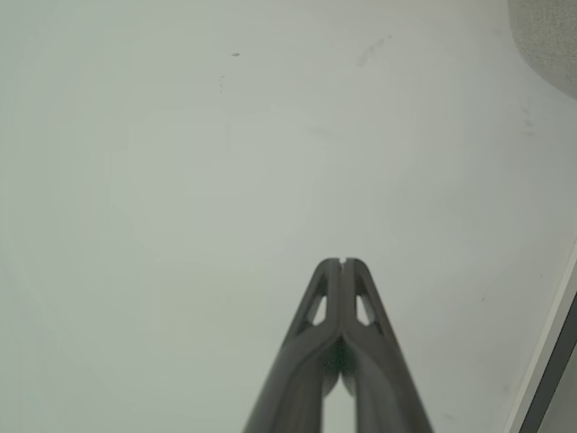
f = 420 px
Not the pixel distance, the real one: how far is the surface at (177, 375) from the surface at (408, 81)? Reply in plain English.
Just about 23.9 in.

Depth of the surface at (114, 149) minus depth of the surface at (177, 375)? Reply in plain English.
Just about -5.8 in.

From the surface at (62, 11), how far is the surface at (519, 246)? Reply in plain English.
The distance is about 27.0 in.

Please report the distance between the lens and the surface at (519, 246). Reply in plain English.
Maybe 23.4 in.

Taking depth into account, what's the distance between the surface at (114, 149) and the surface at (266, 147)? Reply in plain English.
Best guess: 7.8 in.

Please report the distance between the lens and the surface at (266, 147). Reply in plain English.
I'd say 22.3 in.

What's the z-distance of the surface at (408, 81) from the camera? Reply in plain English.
Estimated at 20.5 in.

